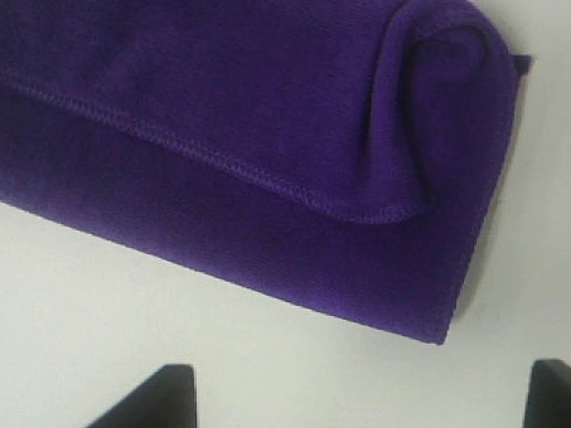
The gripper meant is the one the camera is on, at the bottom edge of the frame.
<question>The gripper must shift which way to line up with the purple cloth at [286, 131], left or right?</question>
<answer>left</answer>
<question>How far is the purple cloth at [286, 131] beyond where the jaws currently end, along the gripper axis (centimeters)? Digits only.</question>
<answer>11.7</answer>
